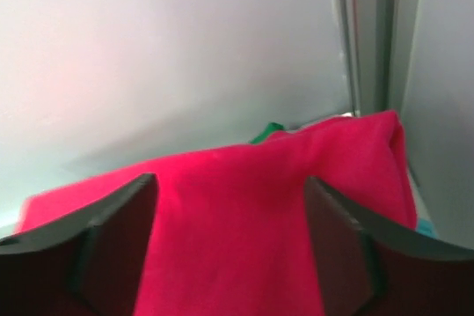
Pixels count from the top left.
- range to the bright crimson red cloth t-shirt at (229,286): 15.6 cm
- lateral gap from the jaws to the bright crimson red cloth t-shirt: 0.1 cm to the right
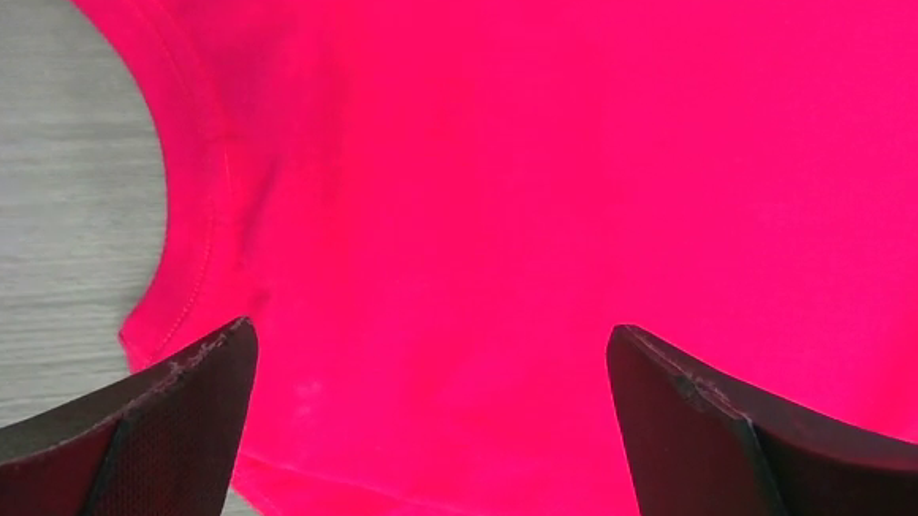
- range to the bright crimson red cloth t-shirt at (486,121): 25.4 cm
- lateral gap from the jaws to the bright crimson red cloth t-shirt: 1.9 cm to the right
